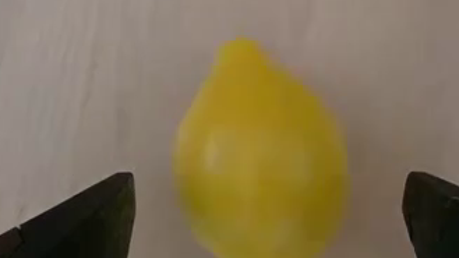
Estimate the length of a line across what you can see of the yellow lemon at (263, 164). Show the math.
Actual size ≈ 4.4 cm
Opposite edges: (202, 242), (316, 98)
Size in pixels = √((316 − 202)² + (242 − 98)²) = 184 px
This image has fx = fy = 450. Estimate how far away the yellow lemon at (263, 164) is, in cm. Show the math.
Distance from the camera = focal length × actual size ÷ size in pixels = 450 × 4.4 ÷ 184 = 10.8 cm
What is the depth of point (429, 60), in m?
0.13
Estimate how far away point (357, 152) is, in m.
0.13
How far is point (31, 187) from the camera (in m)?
0.14
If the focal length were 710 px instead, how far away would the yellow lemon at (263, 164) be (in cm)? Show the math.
Distance from the camera = focal length × actual size ÷ size in pixels = 710 × 4.4 ÷ 184 = 17.0 cm
